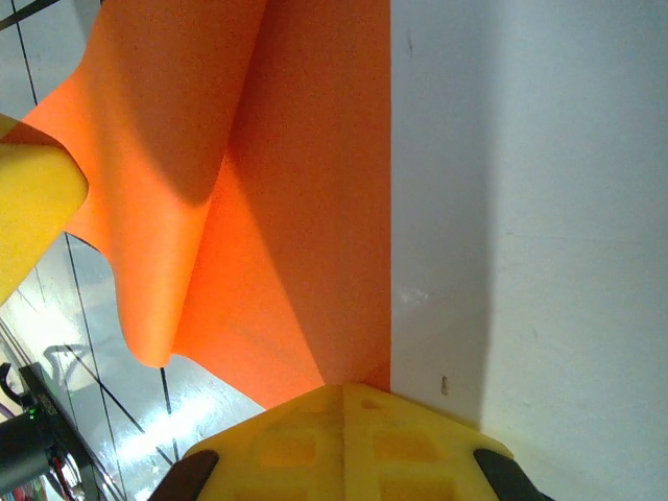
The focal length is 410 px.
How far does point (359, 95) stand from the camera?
0.236 feet

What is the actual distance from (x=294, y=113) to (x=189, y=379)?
0.115 metres

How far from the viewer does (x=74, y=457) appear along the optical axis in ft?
1.193

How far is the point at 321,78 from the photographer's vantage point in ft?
0.251

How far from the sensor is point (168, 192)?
96mm

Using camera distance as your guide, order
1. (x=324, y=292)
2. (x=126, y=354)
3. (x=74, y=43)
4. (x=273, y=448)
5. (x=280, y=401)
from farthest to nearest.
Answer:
(x=126, y=354) → (x=74, y=43) → (x=280, y=401) → (x=324, y=292) → (x=273, y=448)

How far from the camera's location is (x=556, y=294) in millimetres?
58

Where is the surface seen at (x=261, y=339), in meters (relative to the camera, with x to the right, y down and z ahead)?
(-0.020, 0.023, 0.113)

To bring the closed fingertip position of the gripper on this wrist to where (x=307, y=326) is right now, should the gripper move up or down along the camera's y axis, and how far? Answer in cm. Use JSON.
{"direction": "up", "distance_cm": 1.8}

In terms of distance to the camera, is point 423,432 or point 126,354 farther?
point 126,354

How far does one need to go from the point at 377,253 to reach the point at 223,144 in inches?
1.82

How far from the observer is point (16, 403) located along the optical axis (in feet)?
1.486

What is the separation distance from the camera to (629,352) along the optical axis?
0.175 ft

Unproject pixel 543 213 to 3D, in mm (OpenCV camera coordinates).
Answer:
(29, -6, 56)

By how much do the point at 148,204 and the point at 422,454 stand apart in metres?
0.084

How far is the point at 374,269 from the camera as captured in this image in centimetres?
7.9

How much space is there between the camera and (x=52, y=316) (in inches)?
12.03

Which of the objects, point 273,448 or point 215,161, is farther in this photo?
point 215,161

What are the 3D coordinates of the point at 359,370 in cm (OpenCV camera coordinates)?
(0.6, 2.5, 8.9)

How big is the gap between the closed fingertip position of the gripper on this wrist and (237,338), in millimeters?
43

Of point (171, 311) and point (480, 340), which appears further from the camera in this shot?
point (171, 311)

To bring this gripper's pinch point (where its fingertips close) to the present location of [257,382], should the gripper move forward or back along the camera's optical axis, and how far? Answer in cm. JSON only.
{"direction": "forward", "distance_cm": 2.7}

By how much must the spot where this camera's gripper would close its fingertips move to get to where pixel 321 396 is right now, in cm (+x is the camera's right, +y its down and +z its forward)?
(-0.4, -0.6, -1.0)

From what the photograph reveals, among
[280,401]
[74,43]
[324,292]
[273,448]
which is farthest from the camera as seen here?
[74,43]

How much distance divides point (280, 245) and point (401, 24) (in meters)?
0.053

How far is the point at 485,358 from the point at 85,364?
28.5 cm
